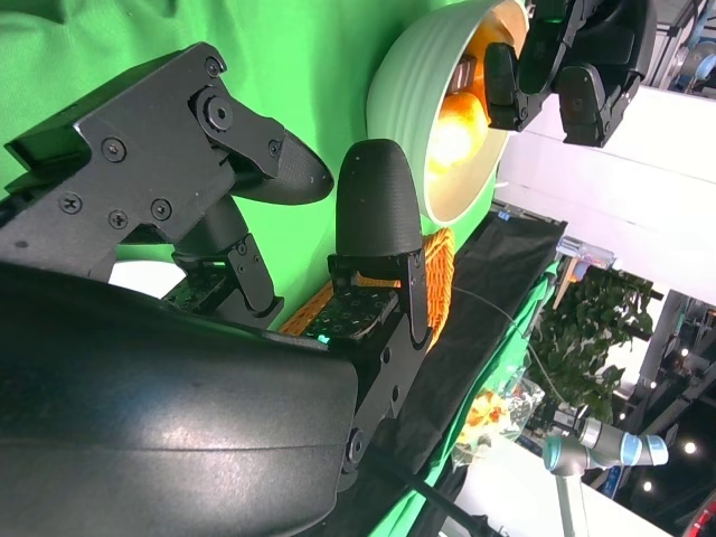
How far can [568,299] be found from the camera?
436.5 centimetres

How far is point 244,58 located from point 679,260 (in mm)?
2831

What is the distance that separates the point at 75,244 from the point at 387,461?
0.899m

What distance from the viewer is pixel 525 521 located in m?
1.722

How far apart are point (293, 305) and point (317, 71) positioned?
0.211 meters

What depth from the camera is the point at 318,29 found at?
0.317 metres

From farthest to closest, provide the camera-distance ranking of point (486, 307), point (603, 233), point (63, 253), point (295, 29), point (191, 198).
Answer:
1. point (603, 233)
2. point (486, 307)
3. point (295, 29)
4. point (191, 198)
5. point (63, 253)

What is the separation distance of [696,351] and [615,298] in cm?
177.7

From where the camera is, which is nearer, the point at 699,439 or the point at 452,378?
the point at 452,378

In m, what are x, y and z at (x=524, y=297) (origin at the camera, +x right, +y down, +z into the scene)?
(0.411, 0.076, 1.120)

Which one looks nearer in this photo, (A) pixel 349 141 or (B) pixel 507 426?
(A) pixel 349 141

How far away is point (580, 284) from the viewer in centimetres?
437.1

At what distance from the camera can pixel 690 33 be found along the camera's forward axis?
7.653 ft

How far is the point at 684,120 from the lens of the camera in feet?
6.568

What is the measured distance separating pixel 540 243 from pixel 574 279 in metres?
2.292

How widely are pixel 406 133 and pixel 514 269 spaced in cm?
92.8

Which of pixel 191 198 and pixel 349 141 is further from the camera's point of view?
pixel 349 141

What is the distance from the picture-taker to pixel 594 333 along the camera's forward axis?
4.221 m

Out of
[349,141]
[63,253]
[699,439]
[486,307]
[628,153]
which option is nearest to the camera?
[63,253]

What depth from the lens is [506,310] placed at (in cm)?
109.6

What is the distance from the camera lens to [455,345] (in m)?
1.052

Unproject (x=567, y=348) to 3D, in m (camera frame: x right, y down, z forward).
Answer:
(1.956, 0.780, 4.168)

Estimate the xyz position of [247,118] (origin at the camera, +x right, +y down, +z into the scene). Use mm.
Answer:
(-31, -39, 113)
